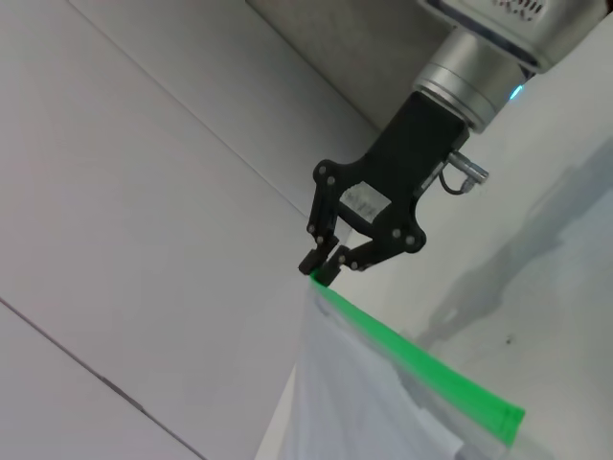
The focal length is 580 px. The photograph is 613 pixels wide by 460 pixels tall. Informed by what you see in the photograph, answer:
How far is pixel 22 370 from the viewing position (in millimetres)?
488

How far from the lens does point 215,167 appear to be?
2.522 feet

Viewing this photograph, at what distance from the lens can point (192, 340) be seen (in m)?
0.604

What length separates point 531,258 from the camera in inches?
16.28

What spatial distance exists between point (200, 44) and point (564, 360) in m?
0.741

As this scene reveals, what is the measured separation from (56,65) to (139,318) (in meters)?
0.324

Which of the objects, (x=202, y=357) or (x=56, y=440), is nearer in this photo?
(x=56, y=440)

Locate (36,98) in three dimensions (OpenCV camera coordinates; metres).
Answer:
(-0.287, -0.147, 0.644)

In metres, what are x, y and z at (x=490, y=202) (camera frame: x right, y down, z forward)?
(0.176, -0.028, 0.543)

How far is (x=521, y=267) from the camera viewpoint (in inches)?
16.32

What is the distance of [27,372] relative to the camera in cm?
48.9

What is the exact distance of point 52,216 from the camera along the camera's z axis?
58.0cm

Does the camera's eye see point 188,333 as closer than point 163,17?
Yes

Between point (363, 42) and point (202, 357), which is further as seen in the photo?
point (363, 42)

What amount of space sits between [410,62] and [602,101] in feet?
1.793

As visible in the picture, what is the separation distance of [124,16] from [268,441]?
59.4 centimetres

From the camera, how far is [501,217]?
502 mm
